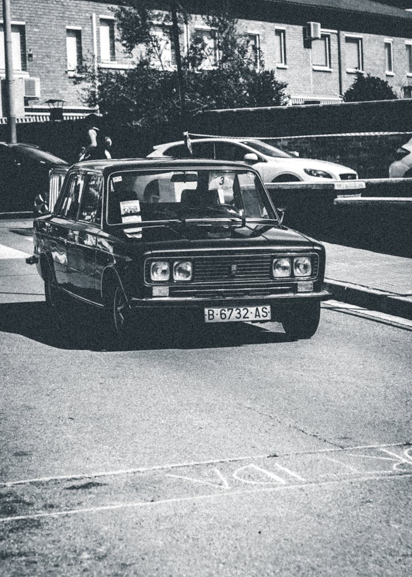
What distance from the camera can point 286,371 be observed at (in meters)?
7.73

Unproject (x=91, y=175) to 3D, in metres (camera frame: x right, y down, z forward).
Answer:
(-1.06, -1.05, 9.74)

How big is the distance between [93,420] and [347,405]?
160 cm

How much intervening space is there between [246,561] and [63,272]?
634 centimetres

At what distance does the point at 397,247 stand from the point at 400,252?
97mm

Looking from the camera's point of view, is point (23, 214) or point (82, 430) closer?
point (82, 430)

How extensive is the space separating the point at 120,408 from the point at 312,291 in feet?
8.96

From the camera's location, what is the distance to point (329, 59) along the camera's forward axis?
47.5 metres

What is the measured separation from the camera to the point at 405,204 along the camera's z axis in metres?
14.2

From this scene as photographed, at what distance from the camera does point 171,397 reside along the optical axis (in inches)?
271

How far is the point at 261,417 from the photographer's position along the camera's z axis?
247 inches

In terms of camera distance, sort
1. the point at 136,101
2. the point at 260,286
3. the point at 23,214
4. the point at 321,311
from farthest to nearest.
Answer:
the point at 136,101 > the point at 23,214 > the point at 321,311 > the point at 260,286

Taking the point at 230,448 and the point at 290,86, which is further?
the point at 290,86

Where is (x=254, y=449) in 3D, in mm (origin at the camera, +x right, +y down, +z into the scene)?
(254, 849, 5570)

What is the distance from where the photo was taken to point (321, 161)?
855 inches

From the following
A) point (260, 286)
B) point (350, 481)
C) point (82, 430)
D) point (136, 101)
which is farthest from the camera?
point (136, 101)

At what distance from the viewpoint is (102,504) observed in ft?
15.4

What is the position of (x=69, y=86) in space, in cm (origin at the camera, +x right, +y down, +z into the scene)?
(-503, -743, 3875)

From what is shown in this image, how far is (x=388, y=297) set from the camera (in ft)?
35.3

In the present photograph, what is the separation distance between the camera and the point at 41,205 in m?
15.0

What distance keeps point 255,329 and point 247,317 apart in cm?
128

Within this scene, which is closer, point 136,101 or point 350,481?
point 350,481

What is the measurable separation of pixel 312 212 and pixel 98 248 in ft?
28.2
